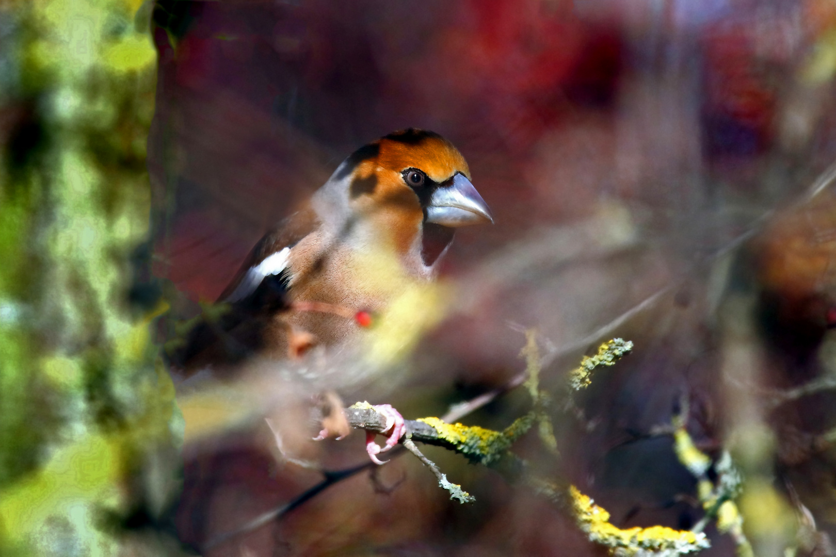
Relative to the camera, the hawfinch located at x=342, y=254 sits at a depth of 26.6 centimetres.
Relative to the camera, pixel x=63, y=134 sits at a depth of 21.0 centimetres.
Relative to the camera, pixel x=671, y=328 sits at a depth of 30.8 centimetres.
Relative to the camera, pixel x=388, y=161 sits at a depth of 25.8 centimetres.
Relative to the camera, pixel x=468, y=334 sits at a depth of 27.1 centimetres.
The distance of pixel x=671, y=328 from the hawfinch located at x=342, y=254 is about 13.8 centimetres.
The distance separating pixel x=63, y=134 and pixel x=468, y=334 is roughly 14.3 centimetres.
